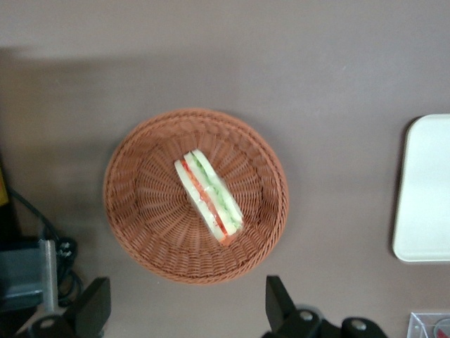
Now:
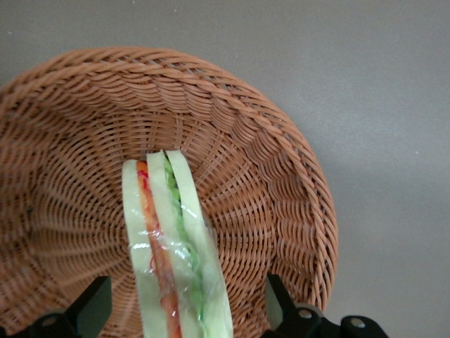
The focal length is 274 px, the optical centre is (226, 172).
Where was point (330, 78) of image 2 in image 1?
[259, 90]
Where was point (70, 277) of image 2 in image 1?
[164, 229]
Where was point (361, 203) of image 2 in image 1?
[299, 147]
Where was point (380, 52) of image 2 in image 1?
[279, 69]
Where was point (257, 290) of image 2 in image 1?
[259, 208]
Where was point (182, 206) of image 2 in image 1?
[206, 173]
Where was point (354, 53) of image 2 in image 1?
[266, 73]
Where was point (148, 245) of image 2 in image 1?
[196, 191]
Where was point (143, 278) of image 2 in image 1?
[199, 202]
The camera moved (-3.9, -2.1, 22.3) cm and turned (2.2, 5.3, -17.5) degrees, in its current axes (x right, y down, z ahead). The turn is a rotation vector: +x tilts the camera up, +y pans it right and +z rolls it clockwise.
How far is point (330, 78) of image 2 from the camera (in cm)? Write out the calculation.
Same point in image 1: (259, 90)
Lens distortion: small
Corrected for the turn = (259, 90) rotated by (-2.2, -5.3, 17.5) degrees = (255, 112)
Shift in x = 255 − 330 = -75 px
Pixels from centre = 255 − 226 = 29 px
Depth = (focal length × move right − pixels from centre × move ahead) / shift = (274 × (-3.9) − 29 × 22.3) / (-75) = (-1068.6 − 646.7) / (-75) = -1715.3 / (-75) = 22.9 cm
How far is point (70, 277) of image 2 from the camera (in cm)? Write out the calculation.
Same point in image 1: (164, 229)
Lens distortion: small
Corrected for the turn = (164, 229) rotated by (-2.2, -5.3, 17.5) degrees = (120, 216)
Shift in y = 216 − 277 = -61 px
Pixels from centre = 216 − 172 = 44 px
Depth = (focal length × move down − pixels from centre × move ahead) / shift = (274 × (-2.1) − 44 × 22.3) / (-61) = (-575.4 − 981.2) / (-61) = -1556.6 / (-61) = 25.5 cm
